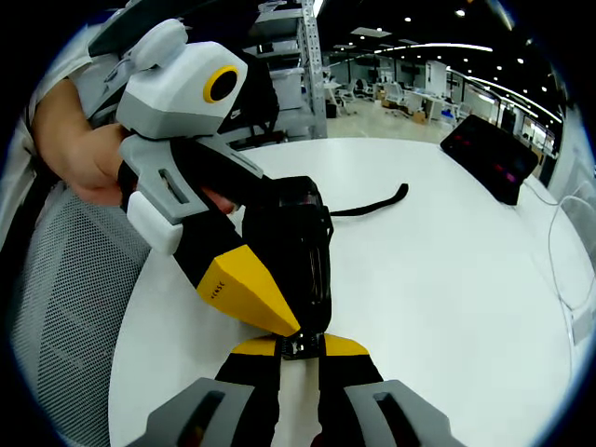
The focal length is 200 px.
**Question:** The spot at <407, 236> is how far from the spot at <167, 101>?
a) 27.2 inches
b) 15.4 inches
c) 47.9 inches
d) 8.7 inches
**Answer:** d) 8.7 inches

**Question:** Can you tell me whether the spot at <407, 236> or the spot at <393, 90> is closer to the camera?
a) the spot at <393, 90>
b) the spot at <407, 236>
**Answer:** b) the spot at <407, 236>

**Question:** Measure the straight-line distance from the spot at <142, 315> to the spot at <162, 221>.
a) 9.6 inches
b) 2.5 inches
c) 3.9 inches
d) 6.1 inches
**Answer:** d) 6.1 inches

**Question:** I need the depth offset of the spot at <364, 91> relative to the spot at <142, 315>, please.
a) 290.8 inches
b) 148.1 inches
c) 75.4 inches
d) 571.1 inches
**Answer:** b) 148.1 inches

